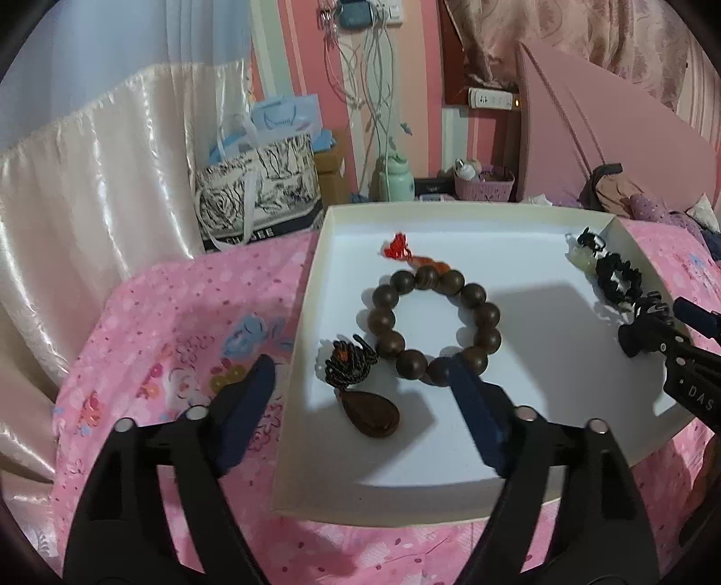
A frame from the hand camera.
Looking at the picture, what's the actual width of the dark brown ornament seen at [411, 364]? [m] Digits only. 0.019
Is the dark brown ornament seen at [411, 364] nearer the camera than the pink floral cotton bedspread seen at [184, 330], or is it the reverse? dark brown ornament
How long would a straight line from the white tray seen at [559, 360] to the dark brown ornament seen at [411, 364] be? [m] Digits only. 0.112
